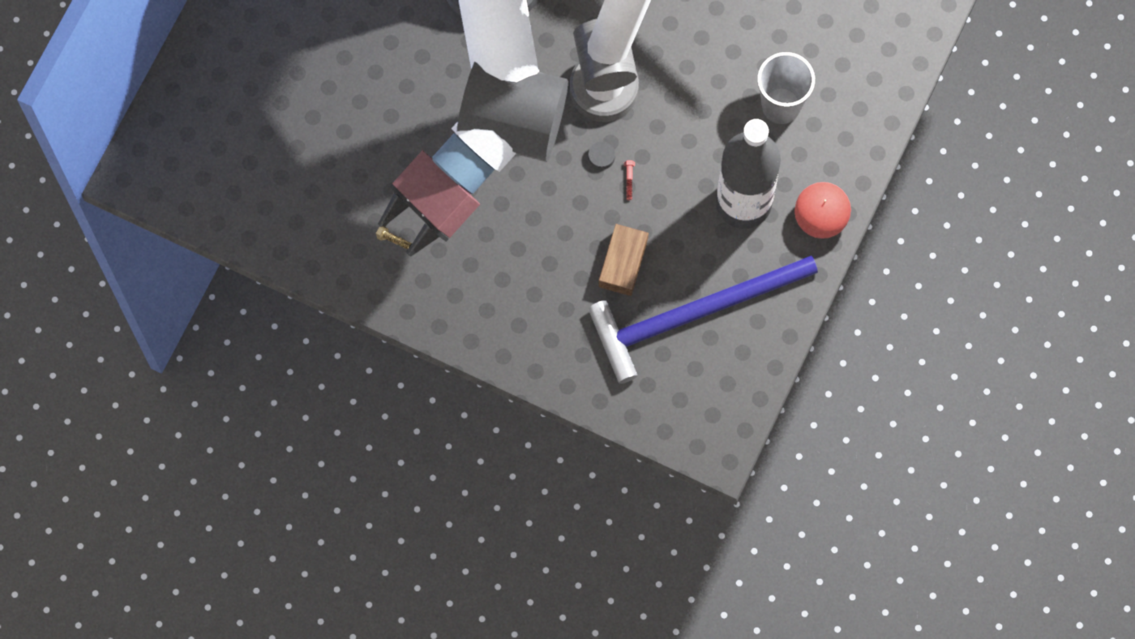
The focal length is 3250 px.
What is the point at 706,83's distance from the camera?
4444 millimetres

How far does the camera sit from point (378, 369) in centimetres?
530.8

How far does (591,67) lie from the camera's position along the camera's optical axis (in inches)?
168.13

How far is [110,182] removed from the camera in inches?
173.52

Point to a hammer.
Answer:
[686, 314]

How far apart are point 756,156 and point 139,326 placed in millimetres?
1275

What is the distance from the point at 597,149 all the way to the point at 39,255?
1.33 metres

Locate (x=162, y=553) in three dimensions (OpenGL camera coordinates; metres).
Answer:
(-0.652, -0.377, -5.228)

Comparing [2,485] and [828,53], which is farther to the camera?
[2,485]

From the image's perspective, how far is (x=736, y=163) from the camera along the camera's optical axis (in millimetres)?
4189

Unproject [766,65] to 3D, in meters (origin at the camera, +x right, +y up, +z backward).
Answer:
(0.266, 0.340, -4.343)

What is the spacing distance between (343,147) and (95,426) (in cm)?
106.1

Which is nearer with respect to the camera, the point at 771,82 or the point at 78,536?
the point at 771,82

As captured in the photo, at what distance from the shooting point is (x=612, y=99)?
173.25 inches

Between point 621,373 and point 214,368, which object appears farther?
point 214,368

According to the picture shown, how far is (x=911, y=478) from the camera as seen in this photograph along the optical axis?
525.9cm

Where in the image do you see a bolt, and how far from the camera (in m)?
(629, 178), 4.398 m

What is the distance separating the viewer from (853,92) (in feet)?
14.57

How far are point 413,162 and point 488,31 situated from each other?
0.661 feet
